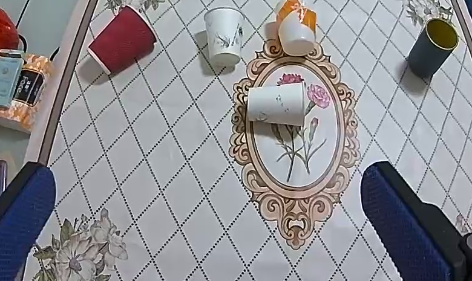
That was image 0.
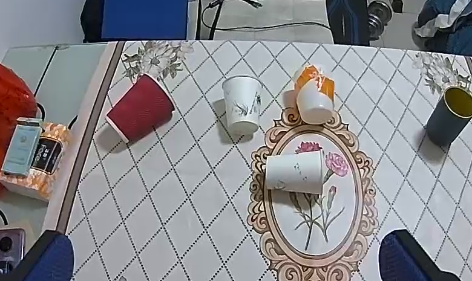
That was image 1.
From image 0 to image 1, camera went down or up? up
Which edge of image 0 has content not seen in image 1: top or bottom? bottom
